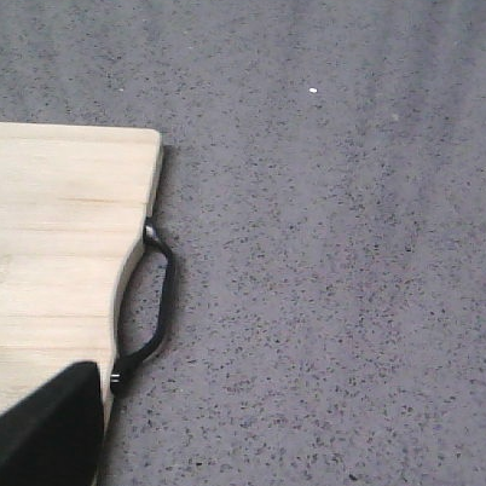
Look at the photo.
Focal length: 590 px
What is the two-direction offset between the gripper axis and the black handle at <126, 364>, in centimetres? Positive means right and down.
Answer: -9.0, 9.1
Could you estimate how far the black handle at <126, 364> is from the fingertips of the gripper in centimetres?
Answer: 20.3
